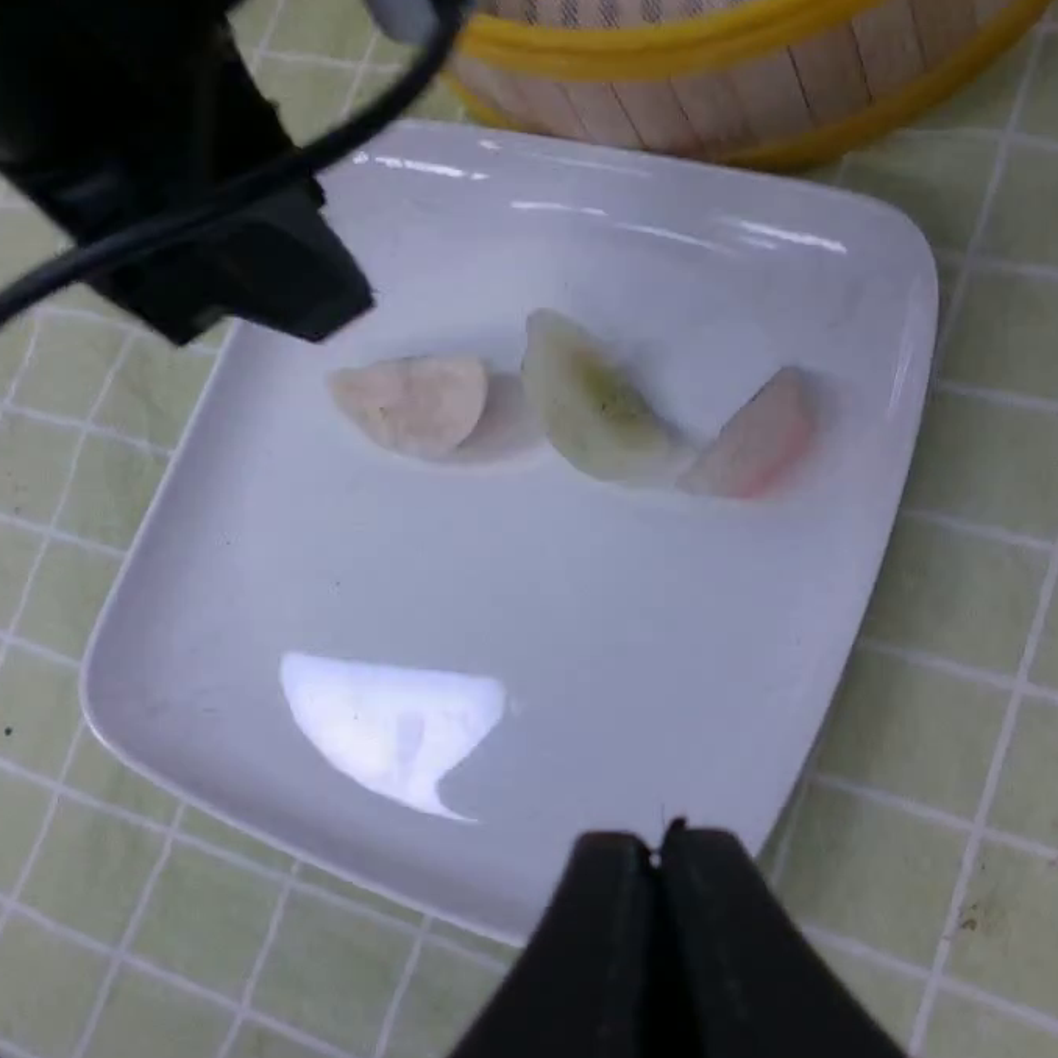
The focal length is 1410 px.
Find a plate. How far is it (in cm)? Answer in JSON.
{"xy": [448, 663], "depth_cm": 43.6}
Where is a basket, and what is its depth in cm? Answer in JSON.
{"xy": [746, 74], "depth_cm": 40.6}
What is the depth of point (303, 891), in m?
0.43
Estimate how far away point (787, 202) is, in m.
0.42
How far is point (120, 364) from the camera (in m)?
0.52
